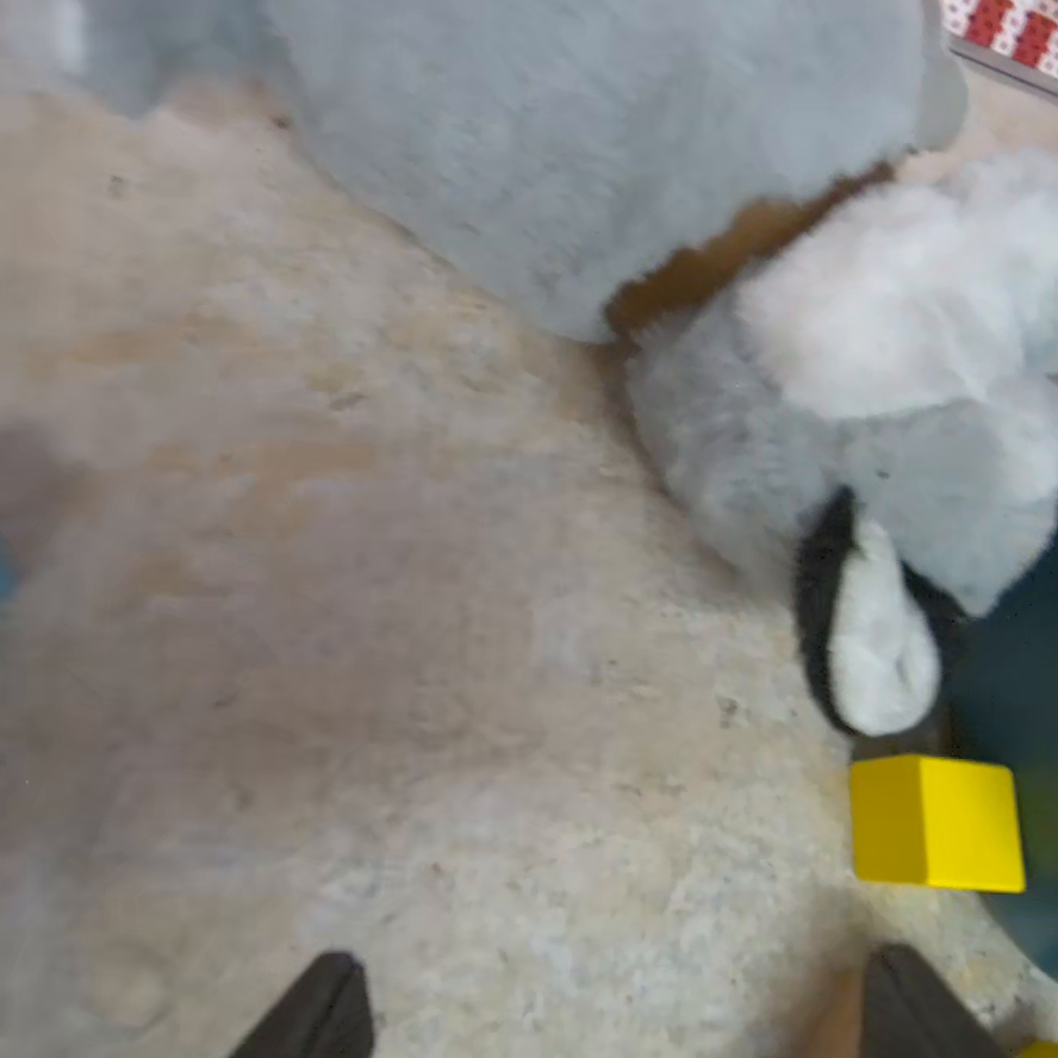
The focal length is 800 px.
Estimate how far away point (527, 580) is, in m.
0.212
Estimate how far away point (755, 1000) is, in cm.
20.0
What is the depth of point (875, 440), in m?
0.160
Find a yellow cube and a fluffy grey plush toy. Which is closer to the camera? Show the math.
Yellow cube: pixel (937, 819), depth ≈ 20.0 cm
Fluffy grey plush toy: pixel (579, 39), depth ≈ 15.5 cm
Depths: 15.5 < 20.0
Closer to the camera: fluffy grey plush toy
